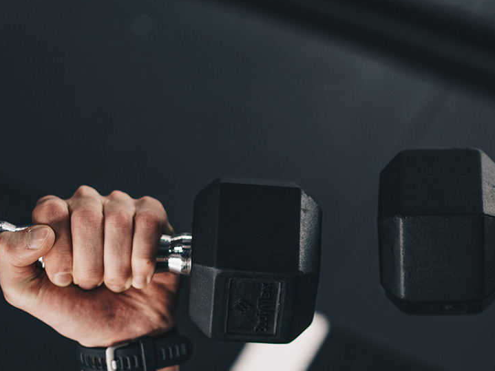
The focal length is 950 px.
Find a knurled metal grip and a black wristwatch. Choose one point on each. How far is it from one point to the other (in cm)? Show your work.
Knurled metal grip: at (166, 249), depth ~ 64.1 cm
Black wristwatch: at (135, 356), depth ~ 68.4 cm
Offset across the image ~ 8.2 cm
Depth offset = 68.4 - 64.1 = 4.3 cm
Straight-line distance = sqrt(offset across the image**2 + depth offset**2) = sqrt(8.2**2 + 4.3**2) = 9.3 cm
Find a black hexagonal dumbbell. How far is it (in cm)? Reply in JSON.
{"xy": [480, 232], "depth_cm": 63.0}
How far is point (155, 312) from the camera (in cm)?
70.5
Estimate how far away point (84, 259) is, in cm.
62.7
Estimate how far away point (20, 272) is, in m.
0.636
